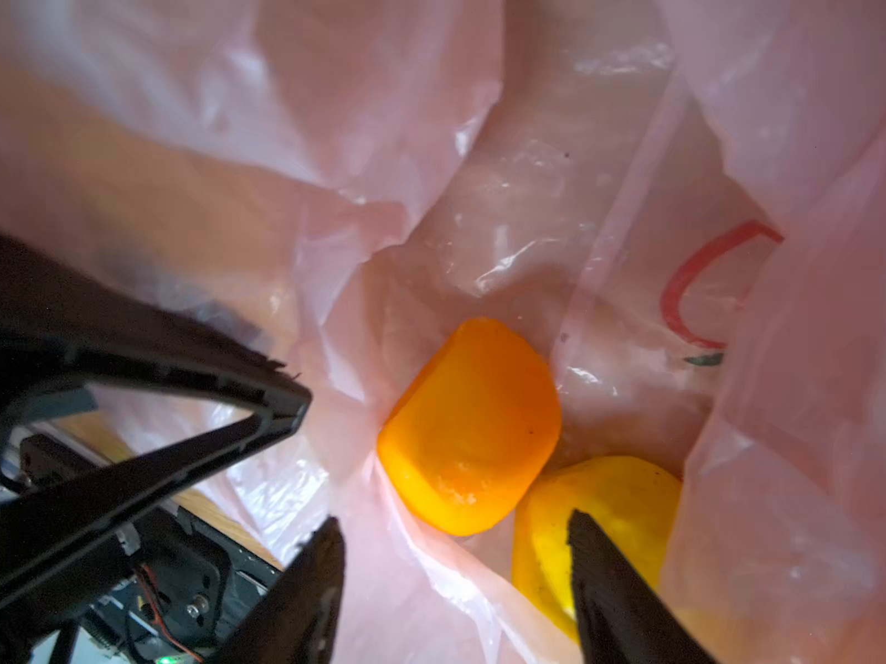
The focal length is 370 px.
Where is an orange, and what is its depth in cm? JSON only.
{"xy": [469, 434], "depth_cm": 11.9}
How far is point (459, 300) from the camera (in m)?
0.18
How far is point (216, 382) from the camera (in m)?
0.09
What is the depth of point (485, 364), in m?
0.13
